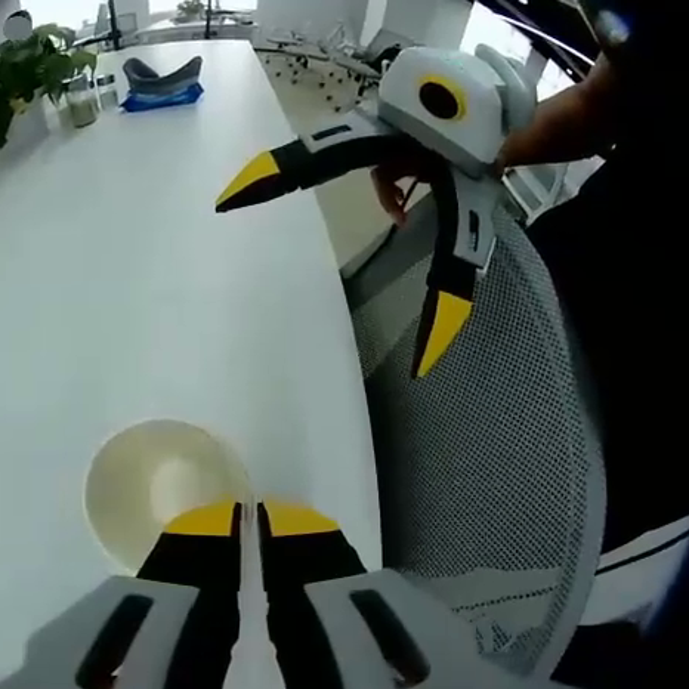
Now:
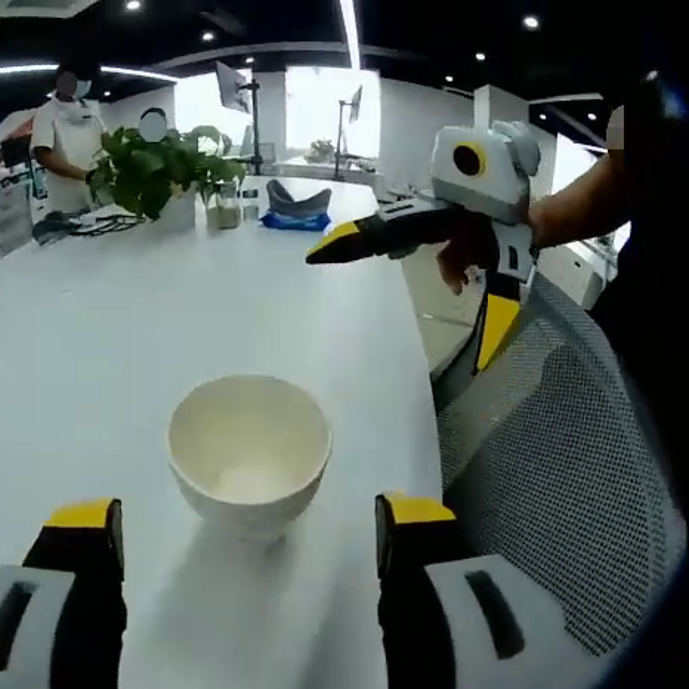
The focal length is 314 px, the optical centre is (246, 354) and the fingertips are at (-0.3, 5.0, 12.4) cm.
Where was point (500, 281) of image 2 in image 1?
[455, 267]
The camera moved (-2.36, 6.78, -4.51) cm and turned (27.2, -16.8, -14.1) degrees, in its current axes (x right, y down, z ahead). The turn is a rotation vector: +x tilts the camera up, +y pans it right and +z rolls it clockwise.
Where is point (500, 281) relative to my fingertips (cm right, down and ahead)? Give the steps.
Match in image 1: (455, 267)
Lens distortion: significant, but it mostly cancels in the depth
With the camera's turn undone = (455, 267) rotated by (-27.2, 16.8, 14.1) degrees = (635, 503)
Shift in y = 503 − 281 = 222 px
Pixels from centre = 503 − 354 = 149 px
Depth = (focal length × move down − pixels from centre × move ahead) ÷ shift = (314 × 6.78 − 149 × (-4.51)) ÷ 222 = (2128.92 − (-671.99)) ÷ 222 = 2800.91 ÷ 222 = 12.6 cm
Right of the camera ≈ 13.9 cm
Down from the camera ≈ -4.0 cm
From the fingertips = (right, down, depth) − fingertips = (13.9, -4.0, 12.6) − (-0.3, 5.0, 12.4) = (14.2, -9.0, 0.2) cm
Between the fingers? no
